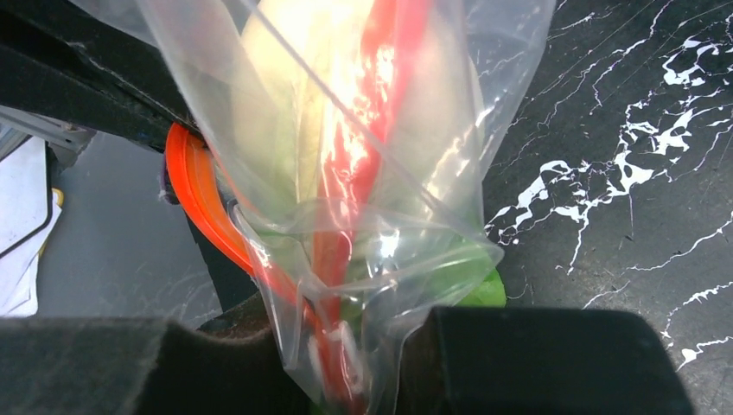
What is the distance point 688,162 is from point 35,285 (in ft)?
2.707

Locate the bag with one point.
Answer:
(440, 130)

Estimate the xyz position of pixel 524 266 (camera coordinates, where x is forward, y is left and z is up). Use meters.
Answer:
(0.285, -0.120, -0.042)

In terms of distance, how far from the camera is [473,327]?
34mm

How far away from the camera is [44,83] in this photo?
0.099 meters

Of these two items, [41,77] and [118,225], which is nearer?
[41,77]

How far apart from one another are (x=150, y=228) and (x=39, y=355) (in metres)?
0.542

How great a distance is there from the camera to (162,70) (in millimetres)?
109

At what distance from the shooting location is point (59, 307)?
54.0cm

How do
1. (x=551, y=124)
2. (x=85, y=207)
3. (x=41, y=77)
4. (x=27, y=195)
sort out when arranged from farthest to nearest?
(x=27, y=195)
(x=85, y=207)
(x=551, y=124)
(x=41, y=77)

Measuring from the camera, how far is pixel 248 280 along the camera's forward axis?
0.399m

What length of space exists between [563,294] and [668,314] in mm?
61

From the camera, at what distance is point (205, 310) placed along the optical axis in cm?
41.4

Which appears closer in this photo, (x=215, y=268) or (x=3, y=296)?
(x=215, y=268)

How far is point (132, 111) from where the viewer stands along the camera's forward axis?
111 mm

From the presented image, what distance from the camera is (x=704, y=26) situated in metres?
0.281

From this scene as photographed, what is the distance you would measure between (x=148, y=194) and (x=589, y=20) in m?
0.565

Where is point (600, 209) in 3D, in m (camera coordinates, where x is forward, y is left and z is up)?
(0.274, -0.172, 0.001)
